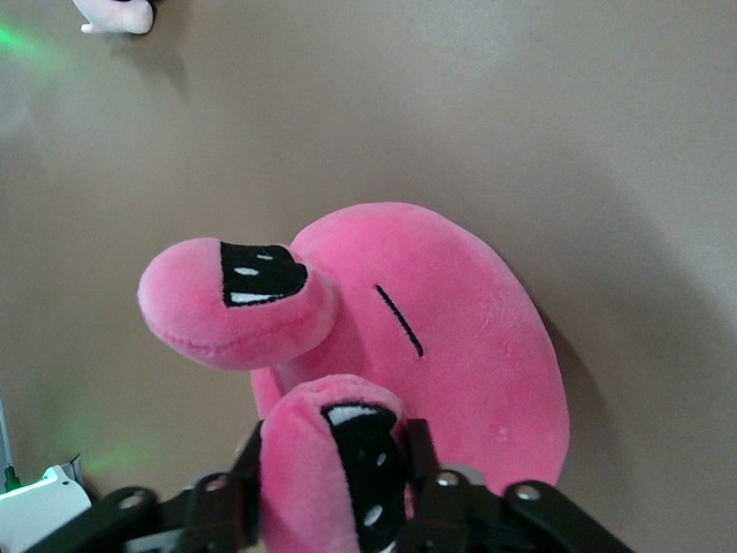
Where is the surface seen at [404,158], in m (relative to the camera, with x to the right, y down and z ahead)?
(0.024, -0.087, 0.325)

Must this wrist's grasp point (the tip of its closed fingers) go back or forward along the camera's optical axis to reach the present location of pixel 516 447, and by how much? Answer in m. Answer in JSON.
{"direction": "forward", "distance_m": 0.020}

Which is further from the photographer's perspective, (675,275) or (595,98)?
(595,98)

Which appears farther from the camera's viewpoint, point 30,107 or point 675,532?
point 30,107

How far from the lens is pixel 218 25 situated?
45.2cm

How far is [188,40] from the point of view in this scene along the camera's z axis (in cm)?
47.9

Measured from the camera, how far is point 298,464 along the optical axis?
11.8cm

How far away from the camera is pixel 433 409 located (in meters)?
0.167

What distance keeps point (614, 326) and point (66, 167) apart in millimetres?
701

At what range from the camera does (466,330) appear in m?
0.180

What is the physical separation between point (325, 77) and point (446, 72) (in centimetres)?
11.1

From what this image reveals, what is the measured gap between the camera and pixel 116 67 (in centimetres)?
55.9

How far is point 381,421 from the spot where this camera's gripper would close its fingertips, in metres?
0.042

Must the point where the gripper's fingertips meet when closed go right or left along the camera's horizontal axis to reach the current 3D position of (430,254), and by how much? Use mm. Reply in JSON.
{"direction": "right", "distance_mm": 36}

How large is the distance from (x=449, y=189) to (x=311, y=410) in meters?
0.217

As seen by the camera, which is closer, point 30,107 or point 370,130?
point 370,130

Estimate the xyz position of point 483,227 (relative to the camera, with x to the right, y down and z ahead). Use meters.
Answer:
(0.073, -0.033, 0.290)

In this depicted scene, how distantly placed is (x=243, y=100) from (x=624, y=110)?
327mm

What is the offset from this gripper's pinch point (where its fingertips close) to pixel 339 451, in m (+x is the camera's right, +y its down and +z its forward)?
(0.002, -0.013, -0.044)

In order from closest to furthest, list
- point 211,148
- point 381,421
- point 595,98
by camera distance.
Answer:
point 381,421, point 595,98, point 211,148

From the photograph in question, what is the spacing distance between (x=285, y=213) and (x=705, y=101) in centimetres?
29.6

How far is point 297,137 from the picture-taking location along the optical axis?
0.383 m

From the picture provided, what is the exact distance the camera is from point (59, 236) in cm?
61.9

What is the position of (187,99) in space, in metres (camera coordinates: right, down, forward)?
(-0.197, -0.191, 0.473)

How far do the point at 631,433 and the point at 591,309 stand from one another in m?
0.069

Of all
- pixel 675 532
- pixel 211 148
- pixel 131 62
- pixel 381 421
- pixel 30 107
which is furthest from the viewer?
pixel 30 107

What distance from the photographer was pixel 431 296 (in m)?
0.179
